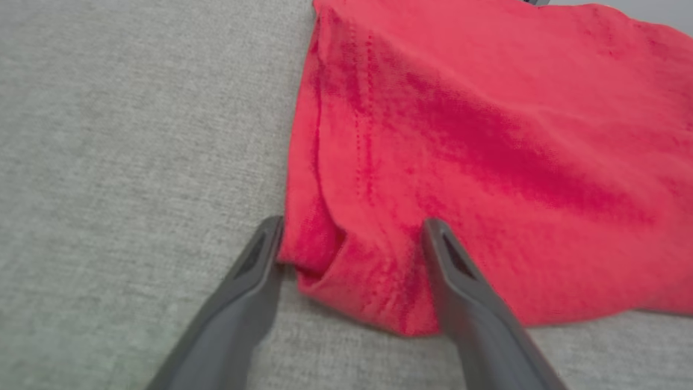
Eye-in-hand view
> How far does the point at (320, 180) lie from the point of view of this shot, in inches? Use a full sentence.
Looking through the camera, the point at (320, 180) is about 4.3 in away.
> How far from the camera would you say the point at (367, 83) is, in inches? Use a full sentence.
The distance between the lens and the point at (367, 83) is 5.2 in.
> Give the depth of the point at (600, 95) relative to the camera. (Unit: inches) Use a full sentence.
The range from the camera to the point at (600, 95) is 7.1 in.
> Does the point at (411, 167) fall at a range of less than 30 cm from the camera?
Yes.
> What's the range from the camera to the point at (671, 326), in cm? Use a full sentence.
The camera is separated from the point at (671, 326) by 10.2 cm.
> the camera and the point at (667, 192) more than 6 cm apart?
Yes.
